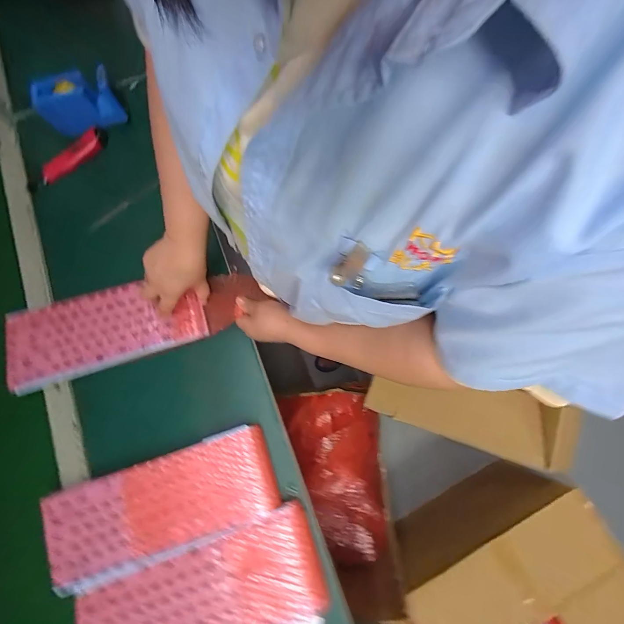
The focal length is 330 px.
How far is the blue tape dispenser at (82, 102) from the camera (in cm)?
60.1
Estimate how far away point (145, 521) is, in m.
0.464
